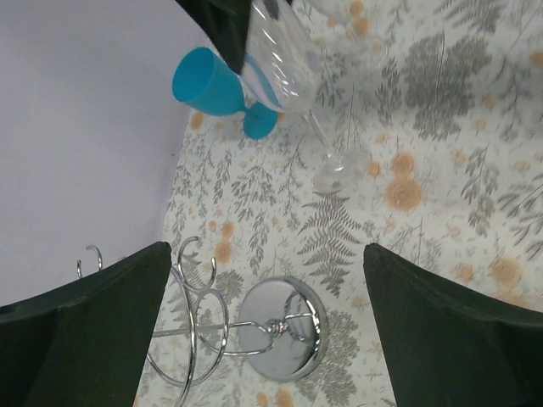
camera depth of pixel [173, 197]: 68.7 cm
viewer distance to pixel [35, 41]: 48.8 cm
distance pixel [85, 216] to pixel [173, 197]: 17.0 cm
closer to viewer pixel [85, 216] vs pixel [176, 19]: pixel [85, 216]
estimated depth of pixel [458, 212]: 39.2 cm
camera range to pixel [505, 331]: 6.0 cm
